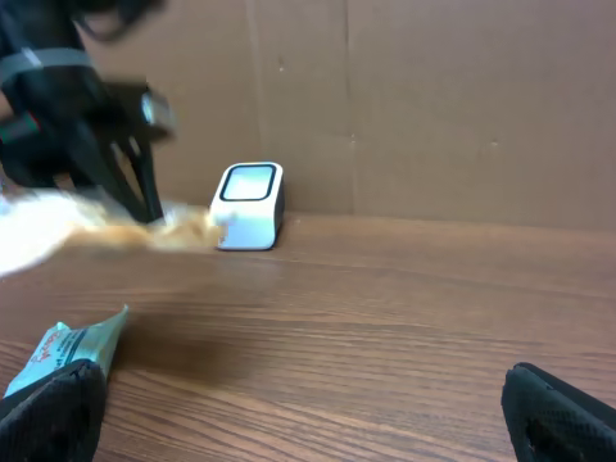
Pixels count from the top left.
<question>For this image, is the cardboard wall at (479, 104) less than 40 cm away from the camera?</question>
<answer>no</answer>
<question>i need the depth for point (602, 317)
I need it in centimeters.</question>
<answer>around 39.4 cm</answer>
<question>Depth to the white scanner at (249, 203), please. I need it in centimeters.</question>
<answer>around 55.9 cm</answer>
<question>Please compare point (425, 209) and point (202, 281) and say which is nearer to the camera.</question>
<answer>point (202, 281)</answer>
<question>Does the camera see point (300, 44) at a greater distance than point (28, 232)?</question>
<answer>yes</answer>
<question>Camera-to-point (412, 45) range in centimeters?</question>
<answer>around 53.5 cm</answer>
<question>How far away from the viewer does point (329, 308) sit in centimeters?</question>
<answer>around 43.7 cm</answer>
